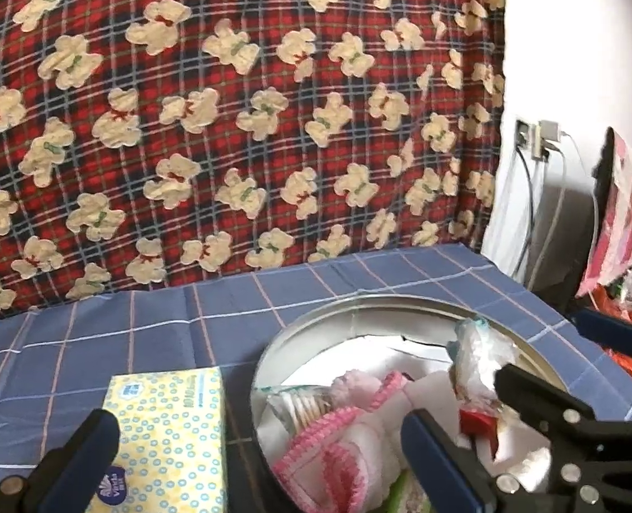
Estimate how far from the lens the tissue pack @ column 163, row 452 is. Answer in m. 0.162 meters
Range to the surface at column 20, row 480? Answer in m. 0.045 meters
What distance separates the surface at column 95, row 134 from the camera? Answer in m. 0.322 meters
Depth comparison between the surface at column 524, row 462 and the surface at column 62, row 59: which is farther? the surface at column 62, row 59
